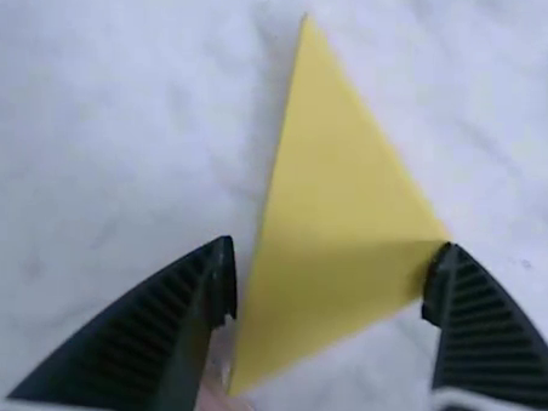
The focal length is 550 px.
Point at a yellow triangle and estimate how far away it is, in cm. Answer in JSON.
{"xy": [352, 235], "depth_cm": 12.3}
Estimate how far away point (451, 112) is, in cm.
11.8
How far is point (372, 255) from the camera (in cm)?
12.4
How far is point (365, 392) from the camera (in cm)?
15.1
